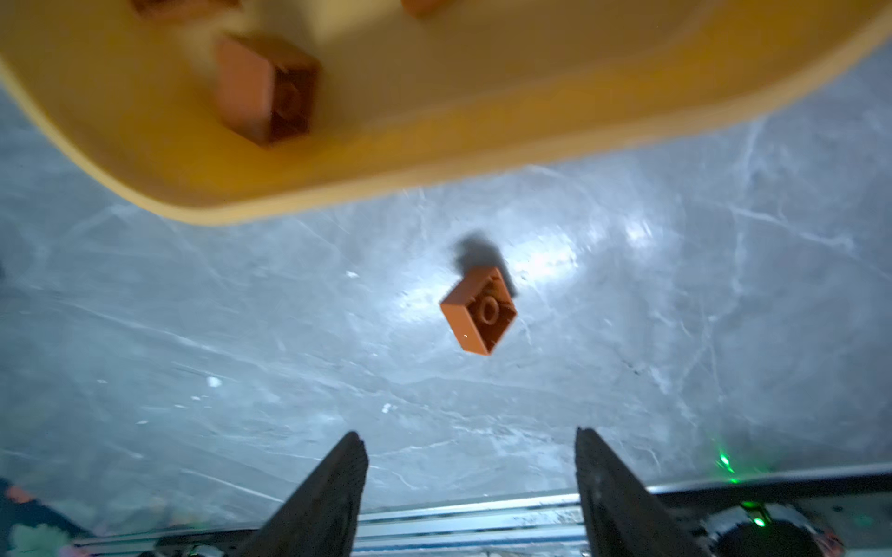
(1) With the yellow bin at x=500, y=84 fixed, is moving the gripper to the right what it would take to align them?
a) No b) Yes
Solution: b
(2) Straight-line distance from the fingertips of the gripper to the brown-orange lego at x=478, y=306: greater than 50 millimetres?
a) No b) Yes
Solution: b
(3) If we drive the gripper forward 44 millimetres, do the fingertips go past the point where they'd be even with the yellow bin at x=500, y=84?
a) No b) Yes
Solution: a
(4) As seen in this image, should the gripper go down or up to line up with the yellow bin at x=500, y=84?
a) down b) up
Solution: b
